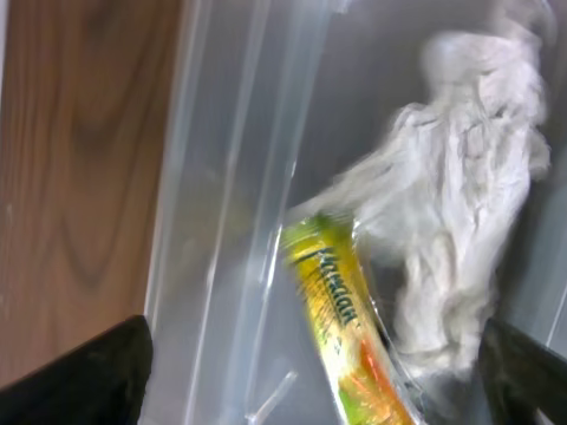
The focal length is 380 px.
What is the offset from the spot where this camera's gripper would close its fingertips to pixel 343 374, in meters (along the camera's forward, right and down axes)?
(0.094, 0.023, 0.046)

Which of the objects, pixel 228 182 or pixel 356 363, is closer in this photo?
pixel 356 363

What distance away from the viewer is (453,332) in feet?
0.548

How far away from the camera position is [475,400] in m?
0.181

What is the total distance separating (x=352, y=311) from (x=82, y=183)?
199mm

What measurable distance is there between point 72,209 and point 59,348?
0.355 ft

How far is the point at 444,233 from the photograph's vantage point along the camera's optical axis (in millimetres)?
163

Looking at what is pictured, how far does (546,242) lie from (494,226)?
4.1cm

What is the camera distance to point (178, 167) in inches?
9.39

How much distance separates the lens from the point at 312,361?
22.4 cm

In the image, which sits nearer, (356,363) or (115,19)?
(356,363)

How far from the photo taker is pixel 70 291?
284mm

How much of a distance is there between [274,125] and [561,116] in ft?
0.463

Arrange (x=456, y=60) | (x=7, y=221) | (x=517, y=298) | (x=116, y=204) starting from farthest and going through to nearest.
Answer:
(x=7, y=221) → (x=116, y=204) → (x=517, y=298) → (x=456, y=60)

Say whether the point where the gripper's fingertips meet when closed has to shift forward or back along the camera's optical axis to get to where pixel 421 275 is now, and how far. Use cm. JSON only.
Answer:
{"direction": "forward", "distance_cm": 7.5}

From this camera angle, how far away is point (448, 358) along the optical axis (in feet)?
0.552

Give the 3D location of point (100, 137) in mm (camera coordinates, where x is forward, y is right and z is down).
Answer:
(256, -117, -49)

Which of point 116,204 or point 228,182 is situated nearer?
point 228,182

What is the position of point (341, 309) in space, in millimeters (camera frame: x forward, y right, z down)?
(184, 29, 47)

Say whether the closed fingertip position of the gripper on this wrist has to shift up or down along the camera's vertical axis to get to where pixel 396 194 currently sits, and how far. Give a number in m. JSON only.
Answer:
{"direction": "up", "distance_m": 0.043}

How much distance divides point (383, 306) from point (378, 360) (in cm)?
2.6

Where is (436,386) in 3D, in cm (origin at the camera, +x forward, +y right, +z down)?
(18.6, 7.6, 8.7)

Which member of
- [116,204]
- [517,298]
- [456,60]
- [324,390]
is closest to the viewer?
[456,60]

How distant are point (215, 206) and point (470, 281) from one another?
0.475ft

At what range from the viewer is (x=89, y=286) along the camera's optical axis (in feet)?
0.909

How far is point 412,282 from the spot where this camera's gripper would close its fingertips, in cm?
9.1

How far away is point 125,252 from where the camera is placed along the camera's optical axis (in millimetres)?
262
